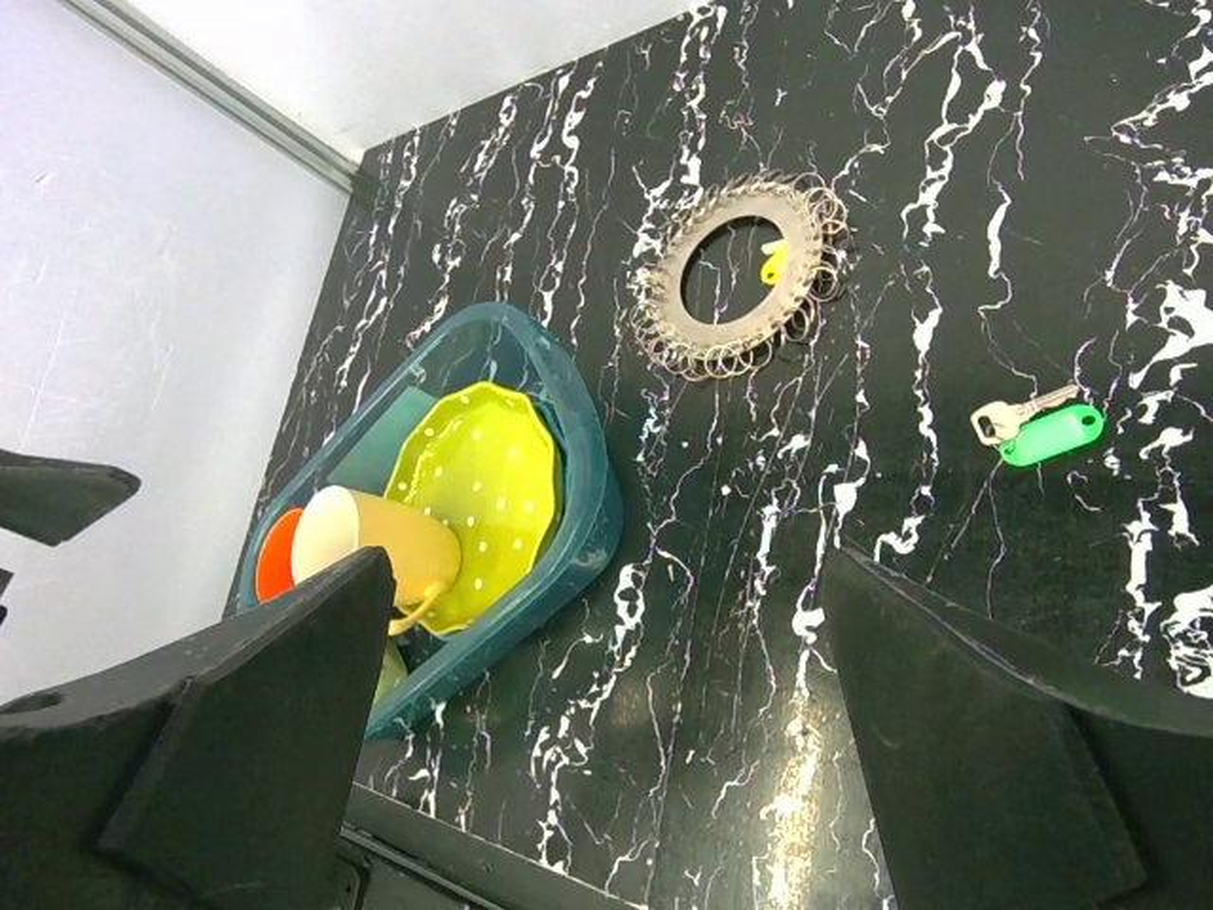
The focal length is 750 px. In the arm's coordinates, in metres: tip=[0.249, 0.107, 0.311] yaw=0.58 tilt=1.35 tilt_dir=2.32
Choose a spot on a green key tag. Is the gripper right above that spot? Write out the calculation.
Green key tag: pixel (1064, 431)
Where the gripper would land: (960, 698)
Offset right in the picture ≈ 0.075 m
Offset up in the picture ≈ 0.124 m
Picture right, in the arm's axes = (cos(yaw), sin(yaw)) = (cos(0.58), sin(0.58)) = (0.836, 0.548)
Picture up, in the arm's axes = (-sin(yaw), cos(yaw)) = (-0.548, 0.836)
Move = offset right × picture right + offset up × picture up = 0.075 × (0.836, 0.548) + 0.124 × (-0.548, 0.836) = (-0.005, 0.145) m
Goal = tip + move = (0.249, 0.107) + (-0.005, 0.145) = (0.244, 0.252) m
Length of the move = √((-0.005)² + 0.145²) = 0.145 m
Lined up (within 0.02 m)? 0.145 ≥ 0.02, so no
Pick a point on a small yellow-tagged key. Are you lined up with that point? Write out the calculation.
Small yellow-tagged key: pixel (778, 251)
Where the gripper would land: (960, 698)
Offset right in the picture ≈ -0.061 m
Offset up in the picture ≈ 0.302 m
Picture right, in the arm's axes = (cos(yaw), sin(yaw)) = (cos(0.58), sin(0.58)) = (0.836, 0.548)
Picture up, in the arm's axes = (-sin(yaw), cos(yaw)) = (-0.548, 0.836)
Move = offset right × picture right + offset up × picture up = -0.061 × (0.836, 0.548) + 0.302 × (-0.548, 0.836) = (-0.216, 0.219) m
Goal = tip + move = (0.249, 0.107) + (-0.216, 0.219) = (0.033, 0.326) m
Length of the move = √((-0.216)² + 0.219²) = 0.308 m
Lined up (within 0.02 m)? 0.308 ≥ 0.02, so no
